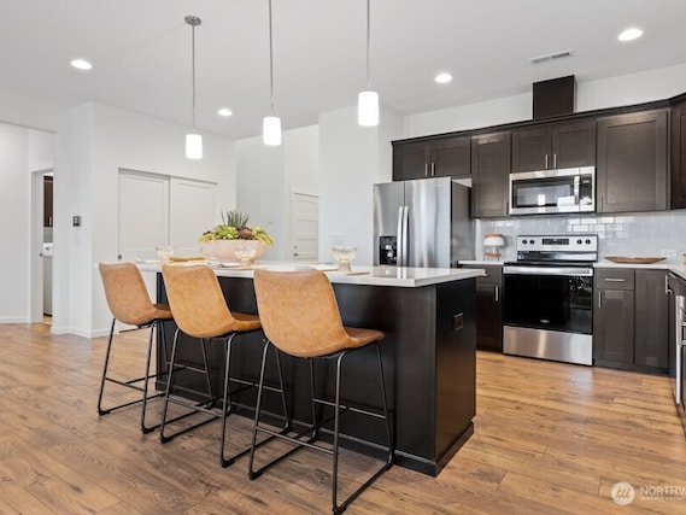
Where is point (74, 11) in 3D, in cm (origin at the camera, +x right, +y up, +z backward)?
(-197, 180, -327)

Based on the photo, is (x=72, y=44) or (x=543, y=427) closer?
(x=543, y=427)

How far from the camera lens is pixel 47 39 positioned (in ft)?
12.3

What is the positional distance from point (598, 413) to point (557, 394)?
0.37m

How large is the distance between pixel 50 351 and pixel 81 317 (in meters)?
0.93

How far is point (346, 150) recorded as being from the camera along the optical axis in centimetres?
549

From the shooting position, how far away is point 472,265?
179 inches

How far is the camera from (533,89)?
182 inches

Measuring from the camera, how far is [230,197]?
23.1ft

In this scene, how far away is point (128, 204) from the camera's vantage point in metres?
5.69

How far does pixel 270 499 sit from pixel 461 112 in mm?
4824

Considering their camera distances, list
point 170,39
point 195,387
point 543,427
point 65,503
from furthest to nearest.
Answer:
point 170,39 > point 195,387 > point 543,427 > point 65,503

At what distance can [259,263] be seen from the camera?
11.2ft

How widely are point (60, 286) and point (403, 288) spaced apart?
5.23m

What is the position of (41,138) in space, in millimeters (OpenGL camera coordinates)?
(-4232, 1678, -6276)

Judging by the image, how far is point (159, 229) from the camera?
239 inches

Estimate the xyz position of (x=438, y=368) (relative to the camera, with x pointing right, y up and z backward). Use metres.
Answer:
(0.46, -0.53, -2.12)

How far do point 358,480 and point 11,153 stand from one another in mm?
6963

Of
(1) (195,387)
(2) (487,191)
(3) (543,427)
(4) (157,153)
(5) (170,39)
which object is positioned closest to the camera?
(3) (543,427)

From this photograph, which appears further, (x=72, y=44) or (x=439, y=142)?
(x=439, y=142)

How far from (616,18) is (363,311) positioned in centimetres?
298

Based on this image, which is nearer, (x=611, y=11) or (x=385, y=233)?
(x=611, y=11)

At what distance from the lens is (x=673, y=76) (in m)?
4.17
